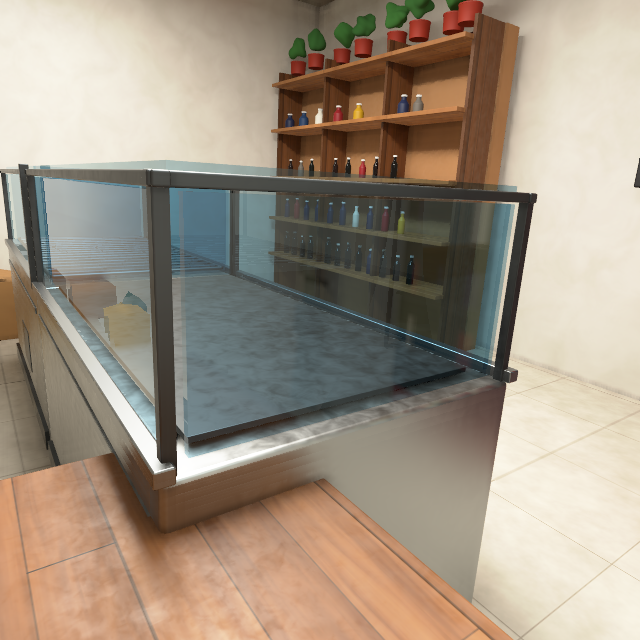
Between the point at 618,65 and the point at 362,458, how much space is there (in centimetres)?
362.6

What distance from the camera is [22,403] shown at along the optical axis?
2.965 m

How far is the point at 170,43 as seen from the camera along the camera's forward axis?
5090 millimetres

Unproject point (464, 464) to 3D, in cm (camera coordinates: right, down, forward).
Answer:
(39.7, 39.7, 135.0)

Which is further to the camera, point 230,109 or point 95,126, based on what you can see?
point 230,109

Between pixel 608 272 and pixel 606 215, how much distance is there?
41.0 centimetres

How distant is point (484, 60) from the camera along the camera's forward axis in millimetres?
3687

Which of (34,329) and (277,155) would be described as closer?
(34,329)

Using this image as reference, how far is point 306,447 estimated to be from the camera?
99.7 cm

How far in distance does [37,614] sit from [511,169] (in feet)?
14.093

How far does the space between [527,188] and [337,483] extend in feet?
12.001

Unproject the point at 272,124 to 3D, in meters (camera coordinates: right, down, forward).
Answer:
(-0.576, -2.369, 5.954)

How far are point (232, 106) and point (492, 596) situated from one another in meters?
5.425

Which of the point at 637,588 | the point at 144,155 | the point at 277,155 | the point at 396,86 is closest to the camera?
the point at 637,588

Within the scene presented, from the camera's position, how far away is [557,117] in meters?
3.746

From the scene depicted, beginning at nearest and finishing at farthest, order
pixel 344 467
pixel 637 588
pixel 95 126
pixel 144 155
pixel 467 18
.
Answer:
pixel 344 467 → pixel 637 588 → pixel 467 18 → pixel 95 126 → pixel 144 155

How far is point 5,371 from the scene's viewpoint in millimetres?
3425

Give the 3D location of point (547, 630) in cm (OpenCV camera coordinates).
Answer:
(73.7, 100.6, 159.1)

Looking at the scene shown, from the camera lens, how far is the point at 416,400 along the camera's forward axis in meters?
1.216

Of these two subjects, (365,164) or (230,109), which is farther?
(230,109)

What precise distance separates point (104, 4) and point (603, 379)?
18.069 feet

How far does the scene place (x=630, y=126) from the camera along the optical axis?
10.983 ft

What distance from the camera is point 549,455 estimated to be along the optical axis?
8.794 ft
